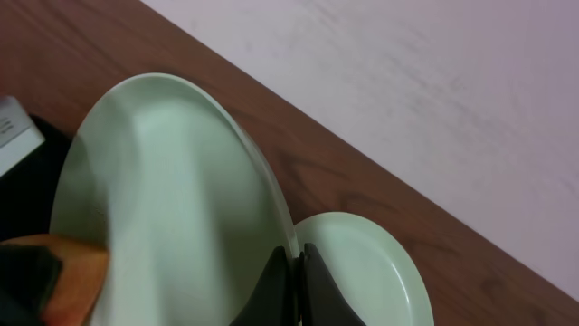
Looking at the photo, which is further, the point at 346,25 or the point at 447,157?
the point at 447,157

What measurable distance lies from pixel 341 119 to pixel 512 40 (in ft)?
0.70

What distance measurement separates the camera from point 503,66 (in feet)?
1.04

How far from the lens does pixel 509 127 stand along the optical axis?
0.35 meters

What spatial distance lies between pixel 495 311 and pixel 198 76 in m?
0.52

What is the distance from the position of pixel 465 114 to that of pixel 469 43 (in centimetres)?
8.8

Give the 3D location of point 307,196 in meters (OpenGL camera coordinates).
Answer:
(0.025, -0.044, -0.368)

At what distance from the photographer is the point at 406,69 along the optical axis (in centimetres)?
35.8

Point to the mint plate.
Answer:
(164,199)

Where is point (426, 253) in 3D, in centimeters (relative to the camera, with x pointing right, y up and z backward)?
(19.2, -12.6, -40.2)

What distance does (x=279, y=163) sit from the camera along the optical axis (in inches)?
14.93

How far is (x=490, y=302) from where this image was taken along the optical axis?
0.40 meters

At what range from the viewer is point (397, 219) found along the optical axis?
41.4cm

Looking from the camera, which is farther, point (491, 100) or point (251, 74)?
point (251, 74)

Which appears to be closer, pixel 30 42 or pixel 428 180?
pixel 30 42

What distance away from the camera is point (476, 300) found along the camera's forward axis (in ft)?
1.28

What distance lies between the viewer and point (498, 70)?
321 mm

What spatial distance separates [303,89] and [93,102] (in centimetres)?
26.5
